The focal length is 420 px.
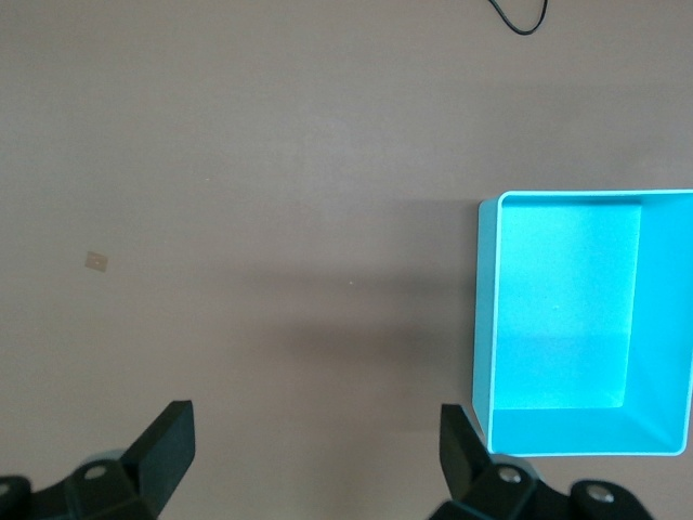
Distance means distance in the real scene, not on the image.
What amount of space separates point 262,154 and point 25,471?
0.588m

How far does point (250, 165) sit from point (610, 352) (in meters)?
0.567

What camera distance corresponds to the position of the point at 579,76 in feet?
1.782

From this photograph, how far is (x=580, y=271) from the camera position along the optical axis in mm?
577

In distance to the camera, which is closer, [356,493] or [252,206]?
[252,206]

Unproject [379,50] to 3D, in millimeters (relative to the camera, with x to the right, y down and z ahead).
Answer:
(39, -274, 540)

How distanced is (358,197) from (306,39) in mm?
214

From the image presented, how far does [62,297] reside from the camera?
58.5 centimetres

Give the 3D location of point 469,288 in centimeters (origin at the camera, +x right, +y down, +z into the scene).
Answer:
(16.7, 3.7, 58.1)

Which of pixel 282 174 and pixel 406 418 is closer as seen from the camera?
pixel 282 174

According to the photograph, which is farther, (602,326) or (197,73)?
(602,326)

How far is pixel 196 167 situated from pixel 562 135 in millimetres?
490

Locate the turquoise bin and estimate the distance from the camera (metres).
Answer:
(585, 326), 0.587 metres

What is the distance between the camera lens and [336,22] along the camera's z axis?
0.535 metres

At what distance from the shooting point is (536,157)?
0.557 meters

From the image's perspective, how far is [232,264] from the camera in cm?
57.8

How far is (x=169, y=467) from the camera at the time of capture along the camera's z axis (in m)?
0.129

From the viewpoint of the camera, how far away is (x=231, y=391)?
23.73 inches
